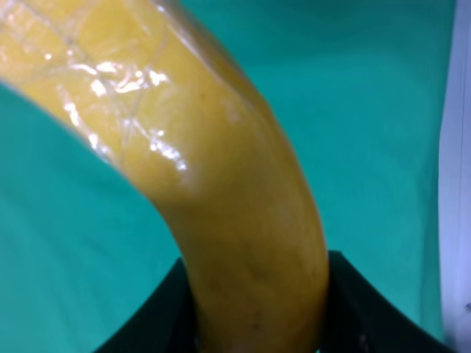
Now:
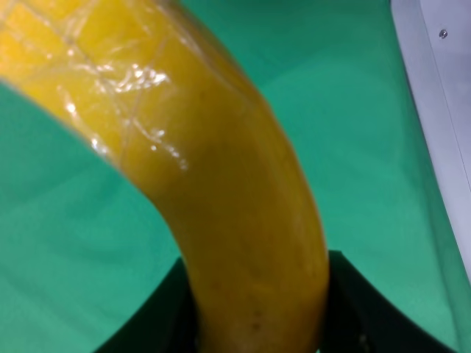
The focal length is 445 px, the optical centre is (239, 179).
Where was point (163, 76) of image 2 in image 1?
moved
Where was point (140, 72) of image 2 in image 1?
moved
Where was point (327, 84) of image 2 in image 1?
[373, 82]
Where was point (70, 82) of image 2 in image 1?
moved
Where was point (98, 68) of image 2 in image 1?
moved
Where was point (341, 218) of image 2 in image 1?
[344, 216]
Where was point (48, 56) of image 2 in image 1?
moved
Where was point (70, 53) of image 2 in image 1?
moved
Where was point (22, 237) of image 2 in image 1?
[23, 140]
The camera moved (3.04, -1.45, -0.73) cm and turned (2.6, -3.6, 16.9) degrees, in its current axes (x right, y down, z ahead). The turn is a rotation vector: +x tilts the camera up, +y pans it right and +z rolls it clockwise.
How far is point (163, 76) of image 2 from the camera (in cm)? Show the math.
In image 1: it moved, so can't triangulate
Depth by eye ≈ 8.0 cm
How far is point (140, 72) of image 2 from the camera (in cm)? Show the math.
In image 1: it moved, so can't triangulate
Depth by eye ≈ 8.0 cm
